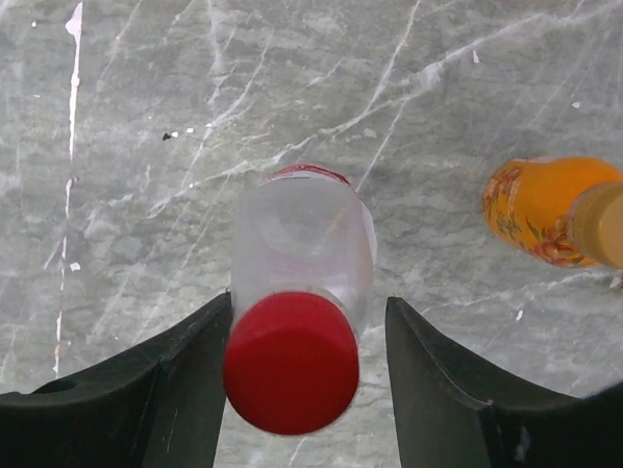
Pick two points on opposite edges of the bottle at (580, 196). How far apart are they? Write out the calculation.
Real span ≈ 5.9 cm
Edges: (577, 267), (583, 157)
Span in the image = √((583 - 577)² + (267 - 157)²) = 110 px
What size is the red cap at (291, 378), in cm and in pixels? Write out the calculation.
Real span ≈ 3.2 cm
Edges: (291, 292), (291, 434)
Span in the image = 434 - 292 = 142 px
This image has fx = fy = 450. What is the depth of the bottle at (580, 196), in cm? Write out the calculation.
Distance = focal length · real span / span in the image = 450 · 5.9 / 110 = 24.1 cm
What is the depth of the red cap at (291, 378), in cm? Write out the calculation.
Distance = focal length · real span / span in the image = 450 · 3.2 / 142 = 10.1 cm
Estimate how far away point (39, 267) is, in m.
0.33
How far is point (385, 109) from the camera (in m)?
0.30
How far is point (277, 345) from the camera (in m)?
0.10
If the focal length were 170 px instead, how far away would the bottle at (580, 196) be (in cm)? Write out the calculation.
Distance = focal length · real span / span in the image = 170 · 5.9 / 110 = 9.1 cm
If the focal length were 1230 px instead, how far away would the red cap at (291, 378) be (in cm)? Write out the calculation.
Distance = focal length · real span / span in the image = 1230 · 3.2 / 142 = 27.7 cm
